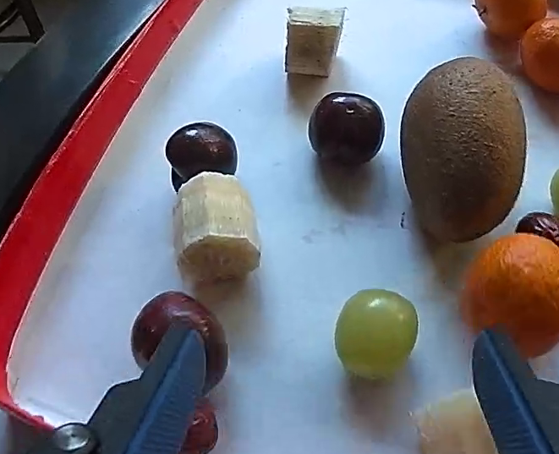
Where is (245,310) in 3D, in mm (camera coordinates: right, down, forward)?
(-11, 26, 162)

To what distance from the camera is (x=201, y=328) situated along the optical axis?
13.7 cm

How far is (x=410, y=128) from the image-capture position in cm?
16.1

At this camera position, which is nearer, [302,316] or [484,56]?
[302,316]

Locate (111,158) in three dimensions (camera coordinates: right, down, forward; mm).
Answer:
(-65, -26, 193)

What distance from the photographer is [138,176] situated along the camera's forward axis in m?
0.193

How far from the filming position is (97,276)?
0.172 metres

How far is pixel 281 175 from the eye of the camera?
18.9 centimetres

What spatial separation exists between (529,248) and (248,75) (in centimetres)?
14.2

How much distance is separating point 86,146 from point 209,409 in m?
0.104

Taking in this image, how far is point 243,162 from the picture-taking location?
0.194 metres

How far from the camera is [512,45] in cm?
22.0

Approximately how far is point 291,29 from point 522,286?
131 millimetres

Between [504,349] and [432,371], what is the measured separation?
0.171 ft

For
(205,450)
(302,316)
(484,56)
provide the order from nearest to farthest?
(205,450) → (302,316) → (484,56)

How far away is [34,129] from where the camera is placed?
215 mm

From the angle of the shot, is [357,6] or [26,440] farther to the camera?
[357,6]

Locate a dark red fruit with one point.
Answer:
[161,321]

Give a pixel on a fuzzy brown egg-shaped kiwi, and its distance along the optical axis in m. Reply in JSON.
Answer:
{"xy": [463, 149], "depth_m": 0.143}
